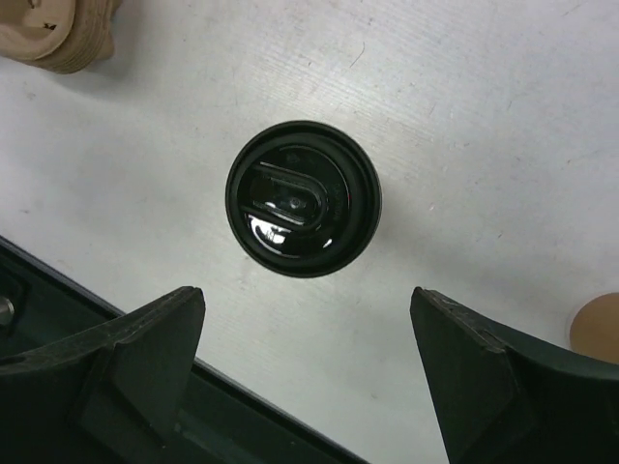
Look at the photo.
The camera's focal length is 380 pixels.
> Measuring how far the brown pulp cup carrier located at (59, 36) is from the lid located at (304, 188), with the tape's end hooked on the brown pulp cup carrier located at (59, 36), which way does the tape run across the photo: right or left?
Right.
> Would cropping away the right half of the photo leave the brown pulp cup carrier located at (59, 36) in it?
Yes.
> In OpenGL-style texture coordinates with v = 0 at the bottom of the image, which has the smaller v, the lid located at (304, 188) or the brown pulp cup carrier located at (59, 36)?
The lid.
